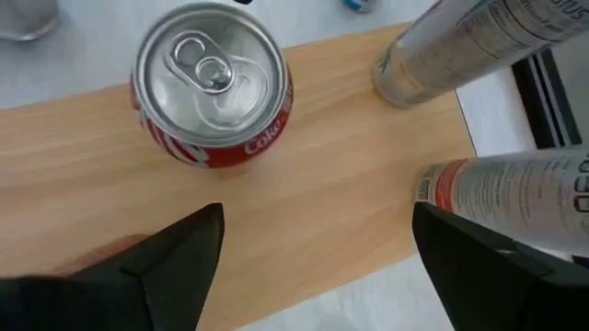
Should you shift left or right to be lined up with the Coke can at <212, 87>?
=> Should be left.
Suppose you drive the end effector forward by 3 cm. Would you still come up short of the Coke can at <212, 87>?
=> no
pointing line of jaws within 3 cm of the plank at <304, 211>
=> no
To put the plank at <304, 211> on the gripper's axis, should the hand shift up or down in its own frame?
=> In gripper coordinates, pointing straight at the plank at <304, 211> requires the gripper to move down.
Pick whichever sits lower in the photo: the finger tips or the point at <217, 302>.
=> In the photo, the point at <217, 302> appears lower than the finger tips.
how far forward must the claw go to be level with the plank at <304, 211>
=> The plank at <304, 211> is 11.2 cm ahead.
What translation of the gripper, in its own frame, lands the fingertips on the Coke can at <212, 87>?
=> Move the gripper 4.0 cm left, 4.4 cm up and 1.6 cm forward.
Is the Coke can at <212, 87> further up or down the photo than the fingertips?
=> In the photo, the Coke can at <212, 87> appears further up.
